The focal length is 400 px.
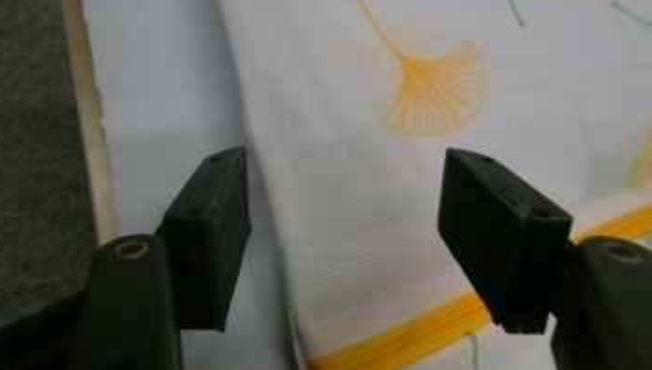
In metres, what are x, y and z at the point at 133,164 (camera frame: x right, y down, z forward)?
(-0.058, -0.006, 0.116)

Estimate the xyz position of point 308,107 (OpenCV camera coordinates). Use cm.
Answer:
(-0.6, -2.7, 13.7)

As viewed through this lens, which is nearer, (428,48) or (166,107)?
(166,107)

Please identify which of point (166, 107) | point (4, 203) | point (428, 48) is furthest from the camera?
point (4, 203)

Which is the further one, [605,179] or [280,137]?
[605,179]

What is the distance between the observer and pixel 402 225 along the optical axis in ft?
0.459

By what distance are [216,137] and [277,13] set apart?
0.169ft

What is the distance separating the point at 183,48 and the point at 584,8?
0.203m

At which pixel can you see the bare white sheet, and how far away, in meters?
[164, 91], 0.124 meters

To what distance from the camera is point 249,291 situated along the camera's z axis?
0.401 feet

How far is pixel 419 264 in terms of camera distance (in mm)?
140

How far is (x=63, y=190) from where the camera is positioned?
0.615 meters

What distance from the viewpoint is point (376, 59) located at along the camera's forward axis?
153 millimetres

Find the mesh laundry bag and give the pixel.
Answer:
[430, 137]

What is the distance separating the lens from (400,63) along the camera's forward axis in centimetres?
15.7

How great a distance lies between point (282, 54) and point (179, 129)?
4.4 cm

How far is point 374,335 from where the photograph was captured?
0.423 feet

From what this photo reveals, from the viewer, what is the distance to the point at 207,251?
73 mm

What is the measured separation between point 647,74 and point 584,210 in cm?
9.8

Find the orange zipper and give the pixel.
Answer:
(468, 315)
